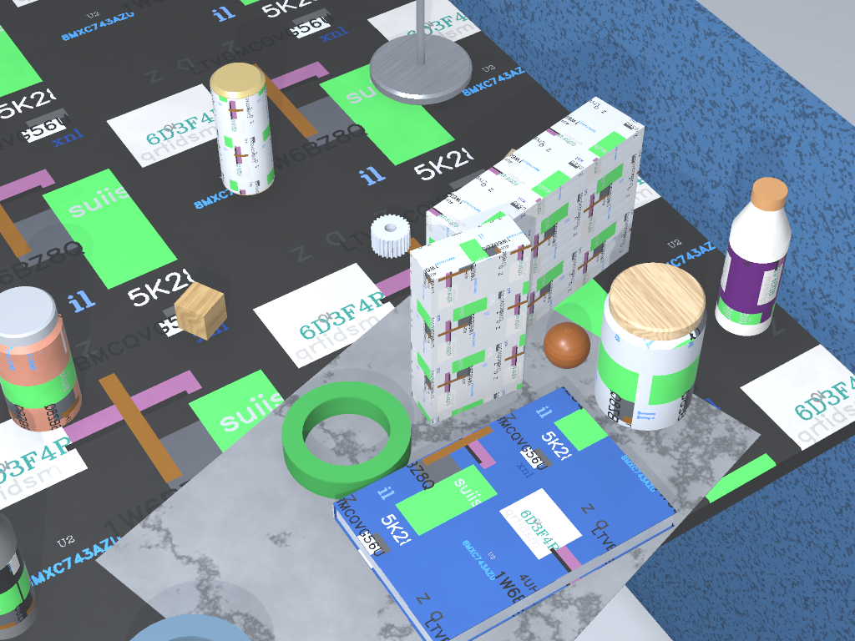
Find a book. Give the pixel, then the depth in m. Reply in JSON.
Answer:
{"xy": [503, 518], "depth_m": 1.317}

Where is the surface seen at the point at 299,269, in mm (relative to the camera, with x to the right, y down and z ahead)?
(-124, -50, 1541)

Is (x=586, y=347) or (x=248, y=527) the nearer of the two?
(x=248, y=527)

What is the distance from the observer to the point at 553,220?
1409 mm

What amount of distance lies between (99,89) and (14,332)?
0.486m

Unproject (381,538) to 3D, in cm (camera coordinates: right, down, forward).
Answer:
(-3.7, 17.9, 130.4)

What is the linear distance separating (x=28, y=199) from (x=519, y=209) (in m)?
0.540

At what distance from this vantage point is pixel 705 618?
7.104ft

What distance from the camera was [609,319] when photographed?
1.339 metres

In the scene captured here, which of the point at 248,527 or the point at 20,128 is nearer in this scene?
the point at 248,527

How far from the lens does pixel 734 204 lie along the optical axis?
1.698 m

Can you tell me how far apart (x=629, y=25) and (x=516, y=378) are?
1.647ft

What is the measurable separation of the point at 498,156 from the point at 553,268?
0.230 metres

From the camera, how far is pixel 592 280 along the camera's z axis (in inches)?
60.24

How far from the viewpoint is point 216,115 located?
154.2 cm

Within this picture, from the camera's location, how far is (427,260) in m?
1.286

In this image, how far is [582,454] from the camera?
1.362 m

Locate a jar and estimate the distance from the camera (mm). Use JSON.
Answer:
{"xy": [36, 361], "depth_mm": 1334}

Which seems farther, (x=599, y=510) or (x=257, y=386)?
(x=257, y=386)
